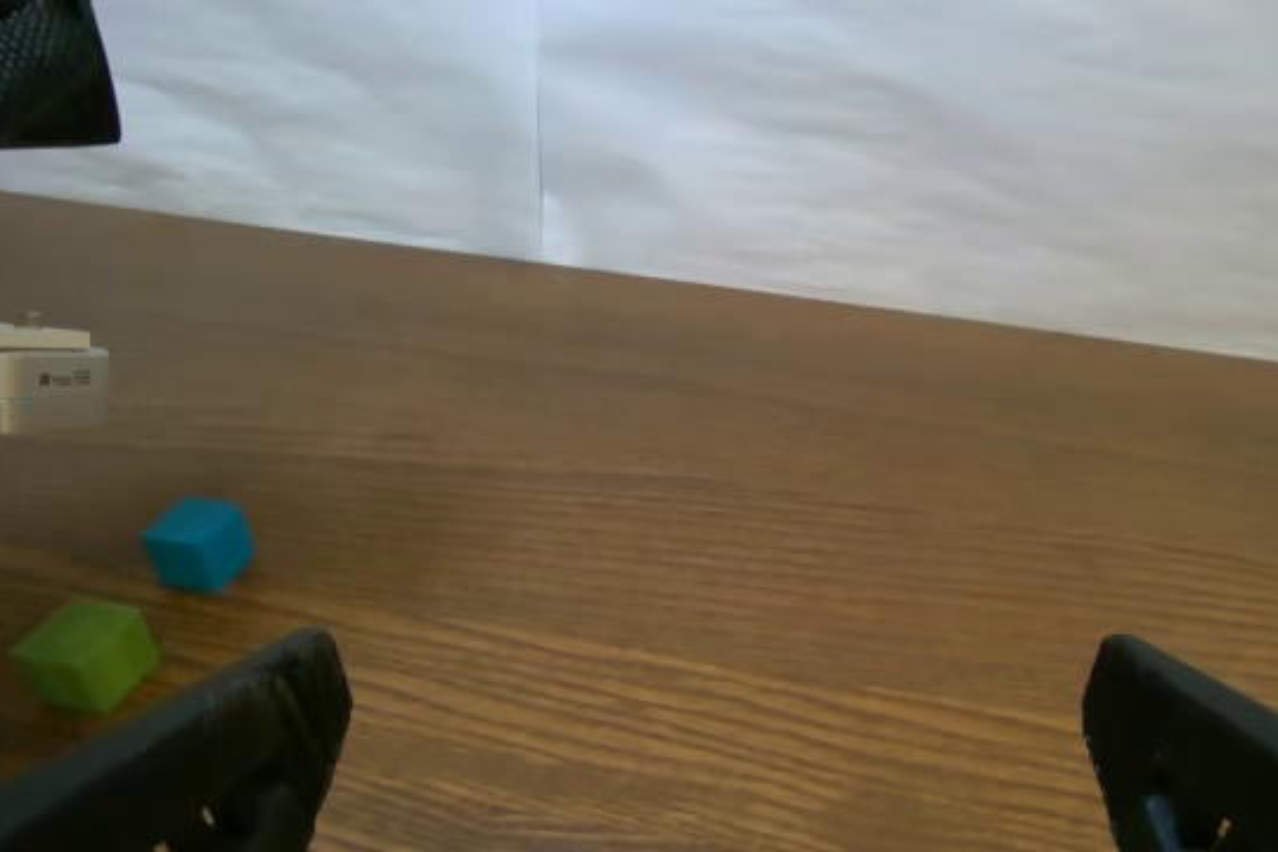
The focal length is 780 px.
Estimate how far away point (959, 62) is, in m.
0.52
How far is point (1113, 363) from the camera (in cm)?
57.6
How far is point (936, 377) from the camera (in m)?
0.53
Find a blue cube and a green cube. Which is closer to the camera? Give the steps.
Blue cube: pixel (197, 540), depth ≈ 31.2 cm
Green cube: pixel (86, 654), depth ≈ 25.7 cm
Depths: 25.7 < 31.2
Closer to the camera: green cube
